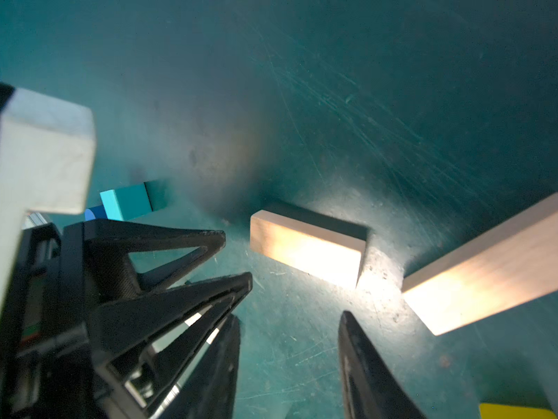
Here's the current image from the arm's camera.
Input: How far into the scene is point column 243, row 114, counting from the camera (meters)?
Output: 0.160 meters
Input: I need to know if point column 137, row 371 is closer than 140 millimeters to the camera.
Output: Yes
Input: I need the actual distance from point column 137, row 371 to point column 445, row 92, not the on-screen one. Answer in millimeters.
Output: 172 millimeters
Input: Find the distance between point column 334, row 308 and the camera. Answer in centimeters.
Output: 16.6 centimeters
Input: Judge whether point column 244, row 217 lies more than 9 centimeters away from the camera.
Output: Yes
